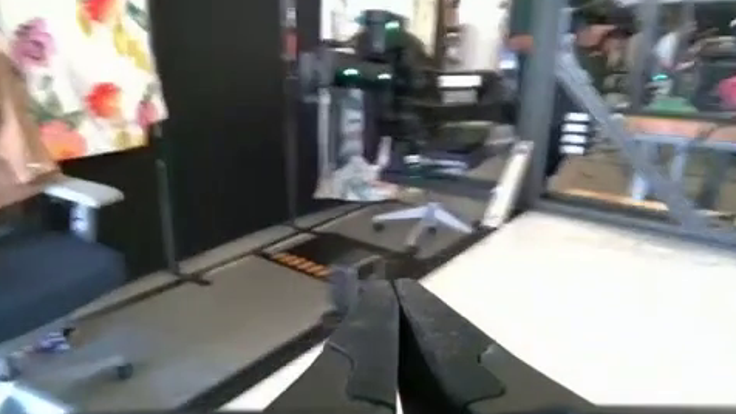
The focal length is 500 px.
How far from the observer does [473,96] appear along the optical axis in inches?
37.71

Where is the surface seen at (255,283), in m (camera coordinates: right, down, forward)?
(-0.574, 0.390, 2.504)

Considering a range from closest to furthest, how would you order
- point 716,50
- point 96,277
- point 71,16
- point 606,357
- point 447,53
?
1. point 606,357
2. point 716,50
3. point 96,277
4. point 71,16
5. point 447,53

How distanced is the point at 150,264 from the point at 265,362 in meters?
2.356

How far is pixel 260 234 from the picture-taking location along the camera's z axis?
311.8cm

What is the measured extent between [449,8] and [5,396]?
346.5 centimetres

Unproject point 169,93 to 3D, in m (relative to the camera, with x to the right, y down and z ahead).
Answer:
(-0.957, -0.546, 2.349)

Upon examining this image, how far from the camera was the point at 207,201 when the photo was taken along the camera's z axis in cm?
271.0

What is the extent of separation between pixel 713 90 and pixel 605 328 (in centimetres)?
31.9

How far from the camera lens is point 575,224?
747 mm

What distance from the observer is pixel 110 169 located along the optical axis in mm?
2202

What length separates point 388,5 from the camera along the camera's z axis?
3.318 metres

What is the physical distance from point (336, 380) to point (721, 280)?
2.123ft

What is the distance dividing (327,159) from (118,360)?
2.013 metres

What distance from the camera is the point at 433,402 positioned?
0.235 feet

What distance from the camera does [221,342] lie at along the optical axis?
6.448 feet

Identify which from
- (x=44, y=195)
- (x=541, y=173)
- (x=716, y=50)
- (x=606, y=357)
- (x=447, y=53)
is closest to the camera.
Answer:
(x=606, y=357)

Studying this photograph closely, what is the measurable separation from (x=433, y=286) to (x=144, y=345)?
1.771m

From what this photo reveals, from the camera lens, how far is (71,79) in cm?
191.6

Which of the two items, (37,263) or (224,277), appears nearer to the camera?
(37,263)

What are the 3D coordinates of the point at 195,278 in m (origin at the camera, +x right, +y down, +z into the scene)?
(-0.896, 0.373, 2.526)

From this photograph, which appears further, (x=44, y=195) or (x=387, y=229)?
(x=387, y=229)

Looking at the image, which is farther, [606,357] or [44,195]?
[44,195]
